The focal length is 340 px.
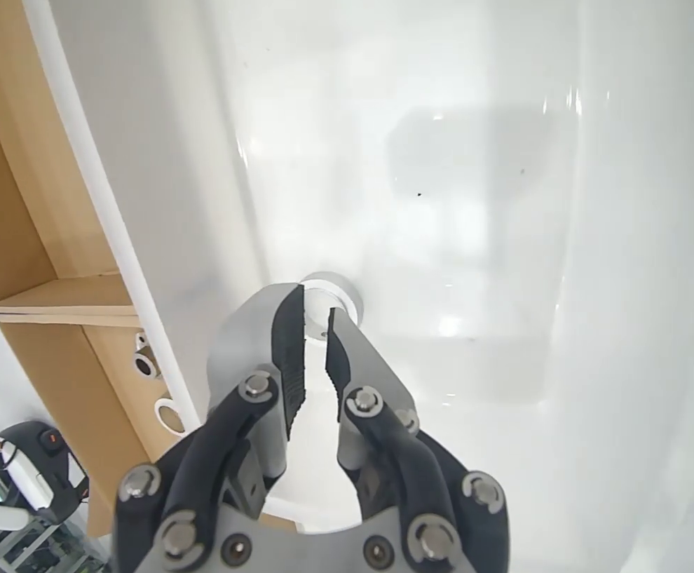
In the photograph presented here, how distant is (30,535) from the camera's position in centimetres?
239.1

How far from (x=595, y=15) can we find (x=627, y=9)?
0.039ft

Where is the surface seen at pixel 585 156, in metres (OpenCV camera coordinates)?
(0.105, -0.057, 0.160)

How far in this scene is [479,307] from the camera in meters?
0.198

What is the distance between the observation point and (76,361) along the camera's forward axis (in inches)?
12.50

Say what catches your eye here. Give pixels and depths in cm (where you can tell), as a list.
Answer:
- shallow white tray (570, 306): 18.4 cm
- silver ring (338, 291)

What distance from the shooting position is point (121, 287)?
235mm

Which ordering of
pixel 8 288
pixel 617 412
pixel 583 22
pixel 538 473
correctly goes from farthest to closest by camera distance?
1. pixel 8 288
2. pixel 538 473
3. pixel 617 412
4. pixel 583 22

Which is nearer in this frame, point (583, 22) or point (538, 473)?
point (583, 22)

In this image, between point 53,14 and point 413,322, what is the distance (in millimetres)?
214

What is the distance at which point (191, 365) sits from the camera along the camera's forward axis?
0.164 meters

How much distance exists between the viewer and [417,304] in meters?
0.207

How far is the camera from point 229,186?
0.214 meters

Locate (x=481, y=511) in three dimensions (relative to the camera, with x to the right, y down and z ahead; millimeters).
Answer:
(28, 47, 68)

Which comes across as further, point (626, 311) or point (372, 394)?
point (626, 311)

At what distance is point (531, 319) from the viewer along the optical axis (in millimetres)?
192

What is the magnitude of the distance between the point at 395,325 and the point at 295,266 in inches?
2.95

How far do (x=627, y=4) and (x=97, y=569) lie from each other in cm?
487.7
